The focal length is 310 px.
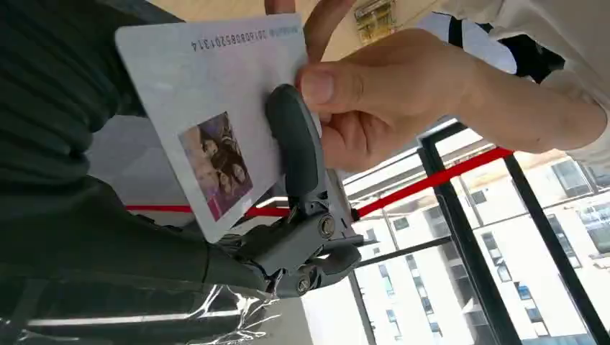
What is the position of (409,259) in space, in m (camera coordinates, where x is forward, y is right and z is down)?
(3.589, 1.204, 0.984)

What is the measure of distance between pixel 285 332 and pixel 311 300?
1.253ft

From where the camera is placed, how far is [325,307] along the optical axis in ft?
10.648

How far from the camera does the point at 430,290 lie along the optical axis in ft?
11.097

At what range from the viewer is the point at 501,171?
314.2 cm

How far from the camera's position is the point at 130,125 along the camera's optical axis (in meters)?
1.779

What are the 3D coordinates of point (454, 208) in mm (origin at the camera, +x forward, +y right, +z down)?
(3133, 1511, 337)

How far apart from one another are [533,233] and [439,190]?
0.889m

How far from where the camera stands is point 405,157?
3.625m

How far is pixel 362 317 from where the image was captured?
369.4 centimetres

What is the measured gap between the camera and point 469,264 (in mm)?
2950

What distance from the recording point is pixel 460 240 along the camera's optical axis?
3026mm

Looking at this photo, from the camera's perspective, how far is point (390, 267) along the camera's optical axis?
12.171 feet

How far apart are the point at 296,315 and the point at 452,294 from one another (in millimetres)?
1655

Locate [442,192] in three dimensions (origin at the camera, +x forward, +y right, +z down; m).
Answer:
(3.219, 1.423, 0.189)

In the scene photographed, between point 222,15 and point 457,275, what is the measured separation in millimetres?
3546
